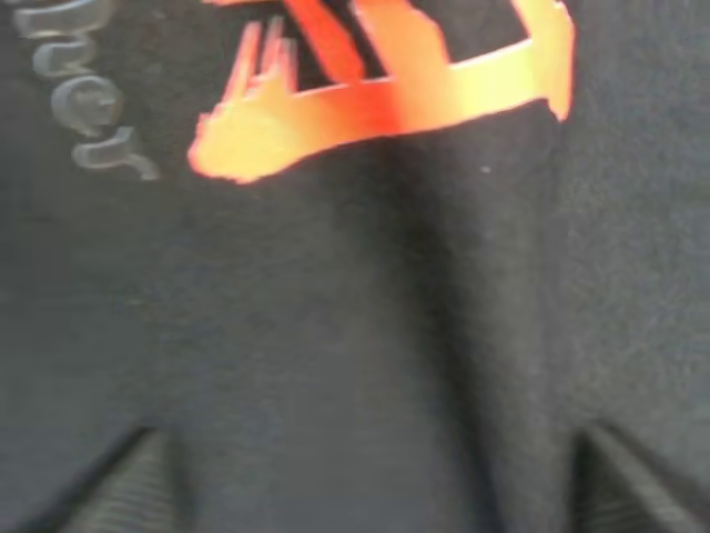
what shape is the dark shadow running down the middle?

a long, slightly slanted streak

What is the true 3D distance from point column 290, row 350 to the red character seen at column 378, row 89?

5 cm

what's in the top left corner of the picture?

raised, clear-looking lettering

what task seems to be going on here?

the gripper seems to be hovering close over a dark printed surface, maybe about to grab it.

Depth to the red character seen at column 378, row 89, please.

10 cm

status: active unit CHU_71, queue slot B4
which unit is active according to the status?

CHU_71

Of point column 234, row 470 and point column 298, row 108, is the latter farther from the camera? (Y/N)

N

